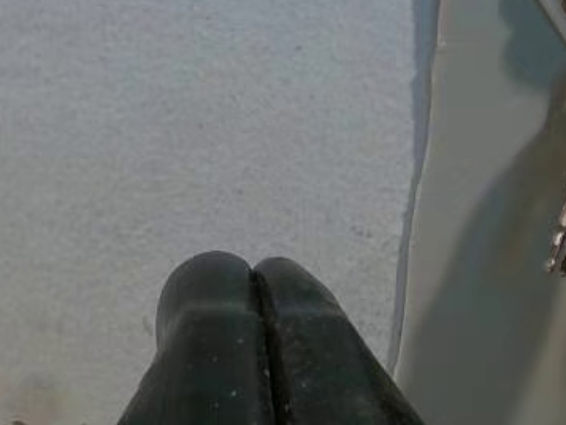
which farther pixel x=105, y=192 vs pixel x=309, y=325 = Pixel x=105, y=192
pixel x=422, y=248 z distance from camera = 23 centimeters
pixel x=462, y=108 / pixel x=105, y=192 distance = 12 centimeters
